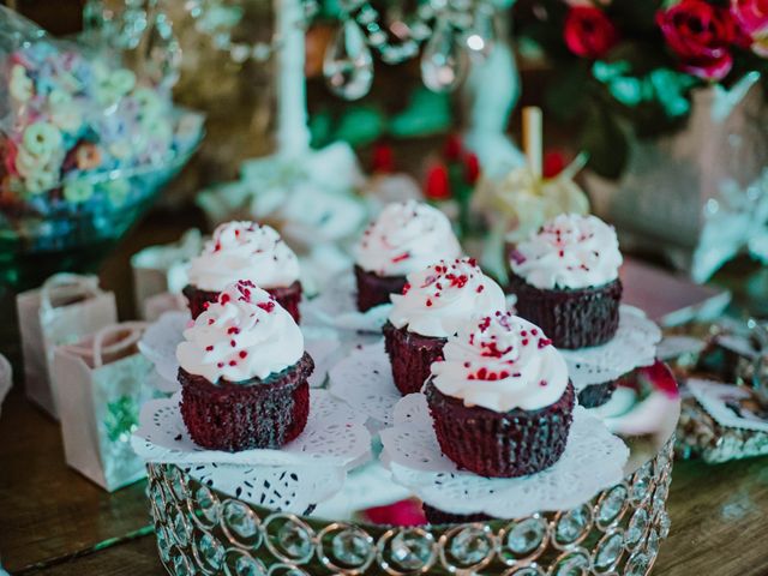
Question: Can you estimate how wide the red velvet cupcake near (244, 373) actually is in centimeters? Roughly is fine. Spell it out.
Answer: Six centimetres

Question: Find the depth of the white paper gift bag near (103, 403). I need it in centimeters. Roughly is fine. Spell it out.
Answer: Eighty centimetres

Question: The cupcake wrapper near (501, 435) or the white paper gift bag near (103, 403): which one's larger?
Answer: The white paper gift bag

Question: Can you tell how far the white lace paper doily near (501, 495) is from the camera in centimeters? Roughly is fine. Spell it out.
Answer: Sixty-seven centimetres

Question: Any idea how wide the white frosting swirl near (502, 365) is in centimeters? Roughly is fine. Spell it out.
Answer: Six centimetres

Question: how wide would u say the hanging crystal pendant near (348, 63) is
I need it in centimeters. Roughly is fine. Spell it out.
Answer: Three centimetres

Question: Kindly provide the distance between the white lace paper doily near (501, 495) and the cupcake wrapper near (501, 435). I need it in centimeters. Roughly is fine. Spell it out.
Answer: Three centimetres

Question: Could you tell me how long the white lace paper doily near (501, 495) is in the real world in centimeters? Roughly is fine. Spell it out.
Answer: Eleven centimetres

